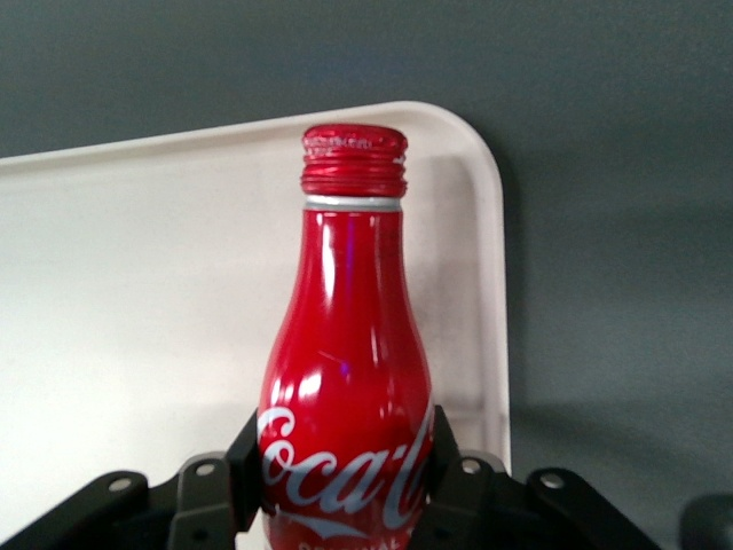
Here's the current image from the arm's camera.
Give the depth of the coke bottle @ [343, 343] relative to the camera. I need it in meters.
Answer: That's 0.11m.
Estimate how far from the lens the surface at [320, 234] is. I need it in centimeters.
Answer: About 12cm.
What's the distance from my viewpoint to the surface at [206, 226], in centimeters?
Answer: 19cm.
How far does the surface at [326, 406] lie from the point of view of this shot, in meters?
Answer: The depth is 0.11m.
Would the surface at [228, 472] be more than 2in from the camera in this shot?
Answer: yes
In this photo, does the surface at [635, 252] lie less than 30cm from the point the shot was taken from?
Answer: yes
